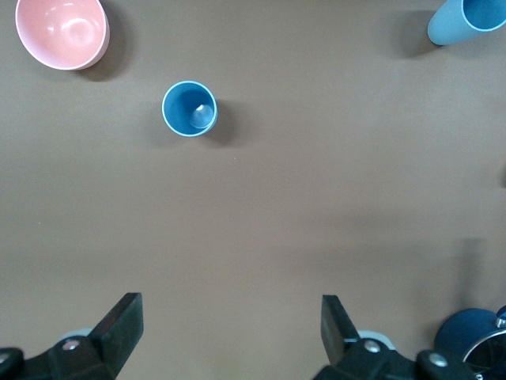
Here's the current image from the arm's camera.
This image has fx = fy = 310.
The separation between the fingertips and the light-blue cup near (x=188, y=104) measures 0.425 metres.
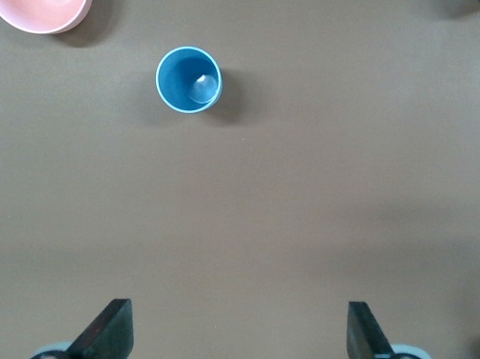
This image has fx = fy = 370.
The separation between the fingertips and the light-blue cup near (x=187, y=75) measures 0.428 metres.
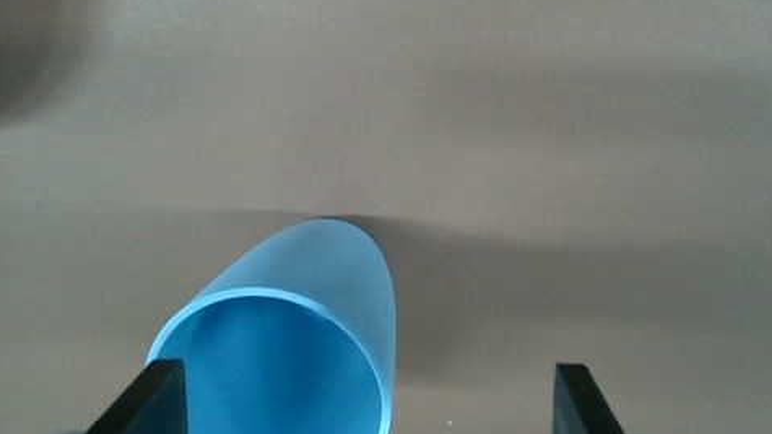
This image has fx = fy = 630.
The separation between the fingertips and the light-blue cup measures 0.120 metres.
